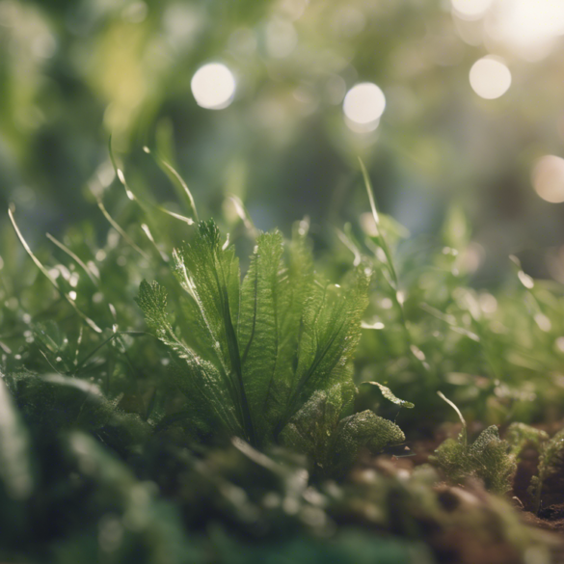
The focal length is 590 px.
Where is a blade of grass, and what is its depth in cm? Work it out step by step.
Pixel: (48, 276)
Opposite edges: (9, 207), (95, 332)
Size in pixels = sqrt((95 - 9)^2 + (332 - 207)^2) = 152 px
Physical size ≈ 5.6 cm
Depth = focal length * physical size / size in pixels = 590 * 5.6 / 152 = 21.7 cm
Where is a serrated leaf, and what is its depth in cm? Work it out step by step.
Pixel: (268, 332)
Opposite edges: (264, 441), (270, 233)
Size in pixels = sqrt((270 - 264)^2 + (441 - 233)^2) = 208 px
Physical size ≈ 6.5 cm
Depth = focal length * physical size / size in pixels = 590 * 6.5 / 208 = 18.4 cm
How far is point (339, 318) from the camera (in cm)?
18.5
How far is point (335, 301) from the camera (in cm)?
18.7
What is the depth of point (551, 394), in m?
0.26
